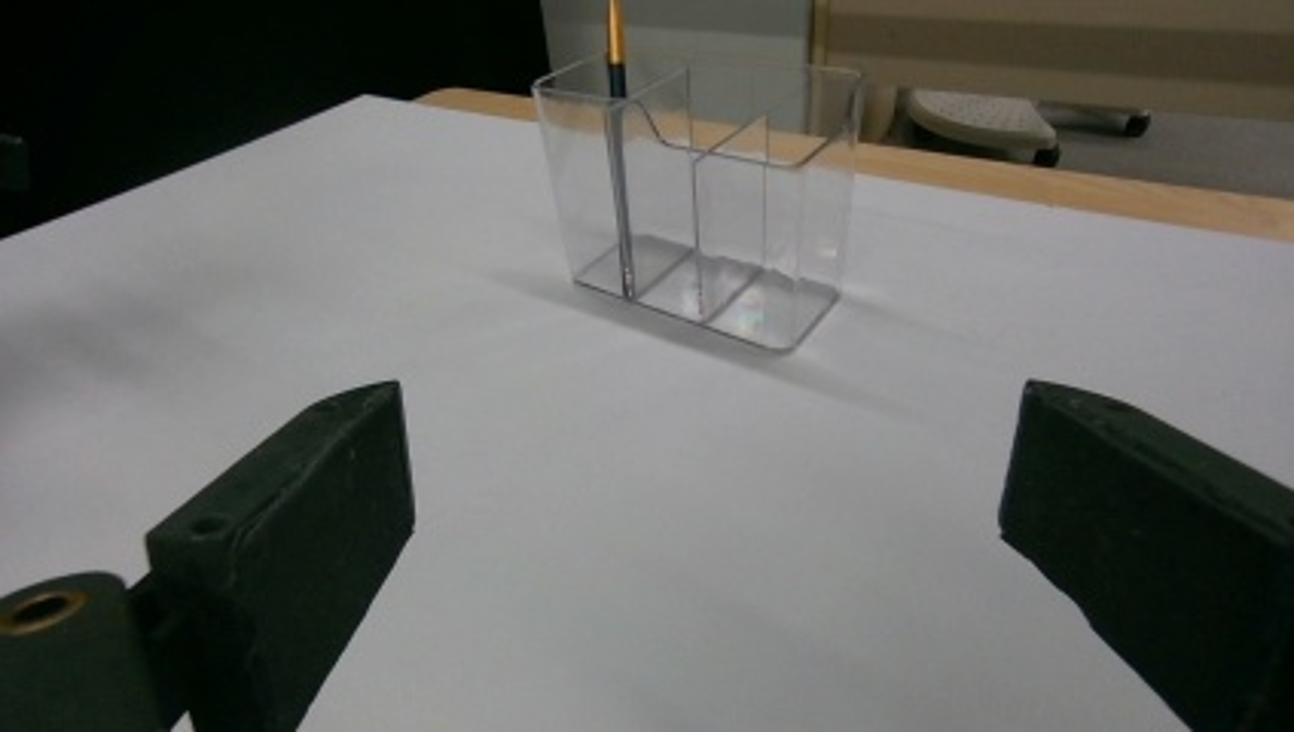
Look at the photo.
The organiser measures 5.2 in across.
